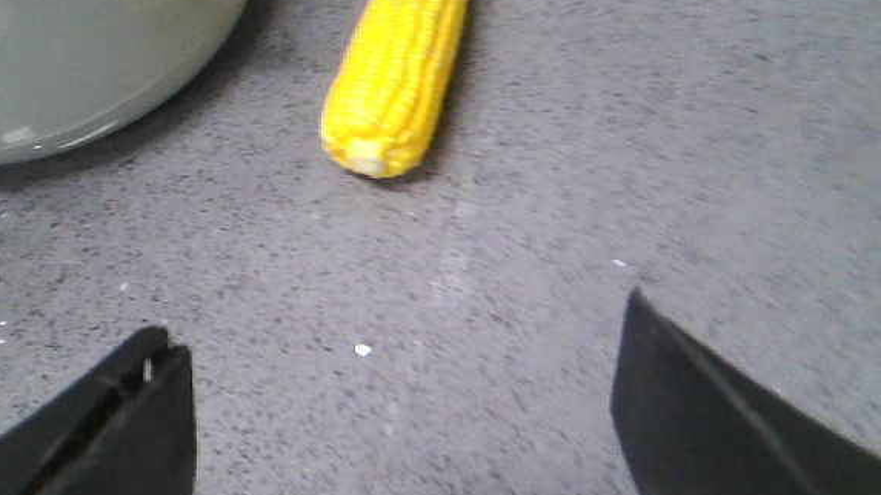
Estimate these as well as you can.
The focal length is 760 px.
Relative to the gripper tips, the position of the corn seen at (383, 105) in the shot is higher.
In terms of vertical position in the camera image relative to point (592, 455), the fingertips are further up.
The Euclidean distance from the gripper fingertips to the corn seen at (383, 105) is 214 mm.
